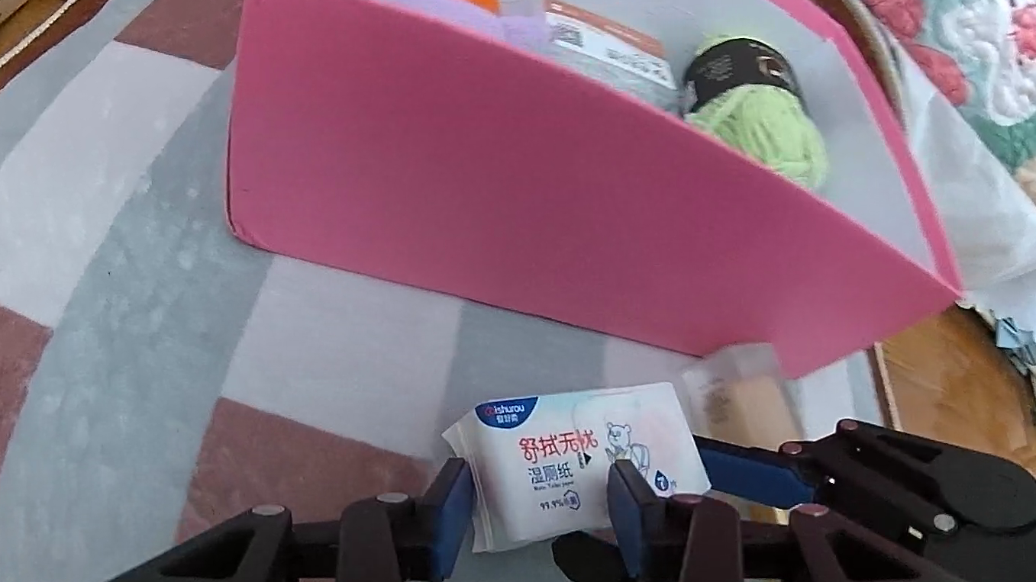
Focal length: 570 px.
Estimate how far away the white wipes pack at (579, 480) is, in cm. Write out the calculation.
True size ≈ 3.9 cm
Endpoints: (560, 393), (591, 530)
Size in the image = √((591 - 560)² + (530 - 393)²) = 140 px
Depth = focal length × true size / size in the image = 570 × 3.9 / 140 = 15.9 cm
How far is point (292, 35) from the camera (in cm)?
10.6
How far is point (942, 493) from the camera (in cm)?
13.7
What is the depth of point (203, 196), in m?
0.177
